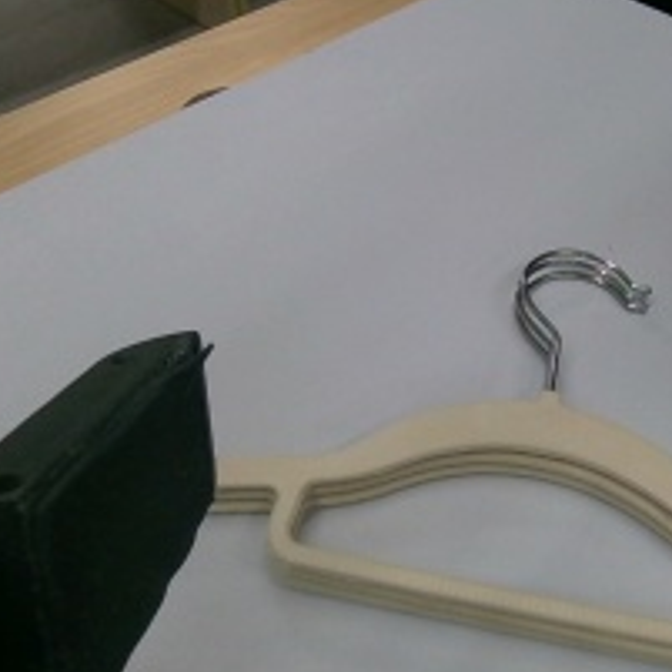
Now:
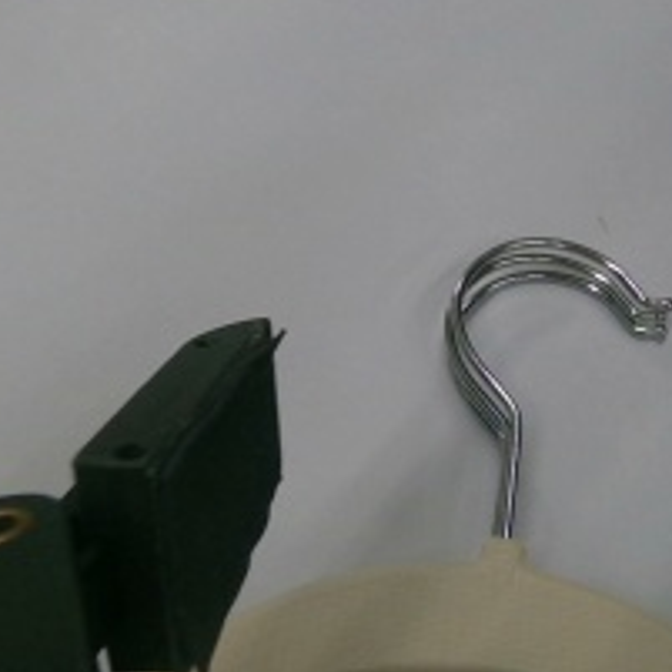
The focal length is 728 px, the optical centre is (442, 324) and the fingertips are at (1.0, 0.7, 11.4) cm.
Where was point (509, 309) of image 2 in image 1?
[553, 289]
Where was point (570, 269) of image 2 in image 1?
[587, 269]
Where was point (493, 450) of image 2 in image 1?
[542, 358]
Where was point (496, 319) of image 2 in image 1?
[545, 294]
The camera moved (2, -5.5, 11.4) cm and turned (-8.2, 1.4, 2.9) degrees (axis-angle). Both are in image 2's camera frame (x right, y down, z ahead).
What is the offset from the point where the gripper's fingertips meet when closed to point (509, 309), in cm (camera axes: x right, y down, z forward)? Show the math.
In image 1: (553, 289)
Lens distortion: small
With the camera's turn undone = (553, 289) rotated by (8.2, -1.4, -2.9) degrees = (532, 178)
Shift in y = 178 - 309 = -131 px
Pixels from centre = 178 - 324 = -146 px
Depth = (focal length × move down - pixels from centre × move ahead) / shift = (728 × (-5.5) - (-146) × 11.4) / (-131) = (-4004 - (-1664.4)) / (-131) = -2339.6 / (-131) = 17.9 cm
Right of the camera = (x - centre x) × depth / focal length = (509 - 442) × 17.9 / 728 = 1.6 cm
Down from the camera = (y - centre y) × depth / focal length = (309 - 324) × 17.9 / 728 = -0.4 cm
From the fingertips = (right, down, depth) - fingertips = (1.6, -0.4, 17.9) - (1.0, 0.7, 11.4) = (0.6, -1.1, 6.5) cm
Between the fingers? no
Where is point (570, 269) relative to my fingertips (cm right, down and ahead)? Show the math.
In image 1: (587, 269)
Lens distortion: small
With the camera's turn undone = (587, 269) rotated by (8.2, -1.4, -2.9) degrees = (566, 156)
Shift in y = 156 - 269 = -113 px
Pixels from centre = 156 - 324 = -168 px
Depth = (focal length × move down - pixels from centre × move ahead) / shift = (728 × (-5.5) - (-168) × 11.4) / (-113) = (-4004 - (-1915.2)) / (-113) = -2088.8 / (-113) = 18.5 cm
Right of the camera = (x - centre x) × depth / focal length = (570 - 442) × 18.5 / 728 = 3.3 cm
Down from the camera = (y - centre y) × depth / focal length = (269 - 324) × 18.5 / 728 = -1.4 cm
From the fingertips = (right, down, depth) - fingertips = (3.3, -1.4, 18.5) - (1.0, 0.7, 11.4) = (2.3, -2.1, 7.1) cm
Between the fingers? no
